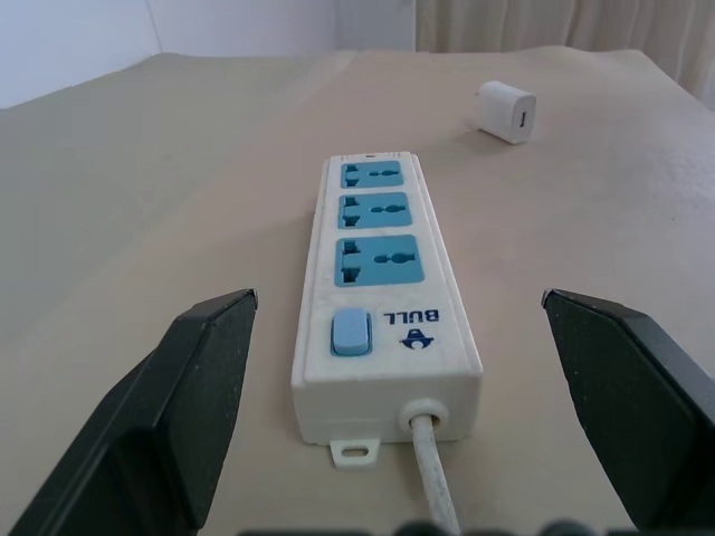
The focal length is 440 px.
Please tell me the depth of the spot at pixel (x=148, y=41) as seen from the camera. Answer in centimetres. 80.9 centimeters
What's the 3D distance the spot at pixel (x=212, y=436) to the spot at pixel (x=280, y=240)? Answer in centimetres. 17.6 centimeters
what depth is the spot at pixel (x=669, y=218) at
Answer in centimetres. 24.0 centimeters
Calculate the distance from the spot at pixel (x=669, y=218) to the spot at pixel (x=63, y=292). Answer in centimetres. 32.0 centimeters
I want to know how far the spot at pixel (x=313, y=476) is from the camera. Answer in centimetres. 13.0 centimeters
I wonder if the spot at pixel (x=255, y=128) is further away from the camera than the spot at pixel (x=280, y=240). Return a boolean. True
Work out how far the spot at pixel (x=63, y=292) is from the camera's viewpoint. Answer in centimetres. 21.5 centimeters
